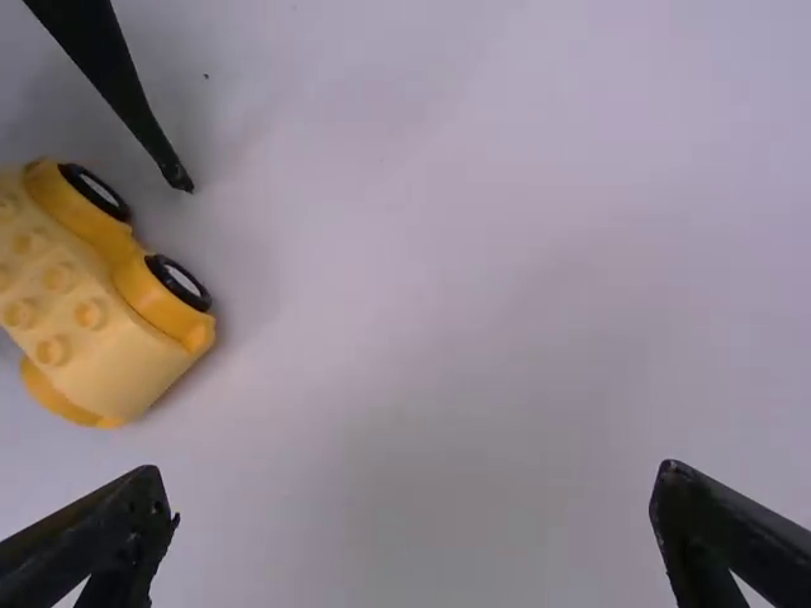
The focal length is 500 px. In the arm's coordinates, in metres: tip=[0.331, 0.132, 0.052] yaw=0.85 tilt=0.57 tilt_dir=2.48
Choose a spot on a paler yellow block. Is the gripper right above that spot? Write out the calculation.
Paler yellow block: pixel (108, 317)
Going straight down, the gripper lands at: (420, 432)
Gap right in the image ≈ -0.095 m
Gap up in the image ≈ 0.040 m
Image right, in the arm's axes = (cos(yaw), sin(yaw)) = (cos(0.85), sin(0.85)) = (0.660, 0.751)
Image up, in the arm's axes = (-sin(yaw), cos(yaw)) = (-0.751, 0.660)
Move = gap right × image right + gap up × image up = -0.095 × (0.660, 0.751) + 0.040 × (-0.751, 0.660) = (-0.093, -0.045) m
Target = tip + move = (0.331, 0.132) + (-0.093, -0.045) = (0.238, 0.087) m
Distance to move = √((-0.093)² + (-0.045)²) = 0.103 m
Lined up (within 0.02 m)? 0.103 ≥ 0.02, so no
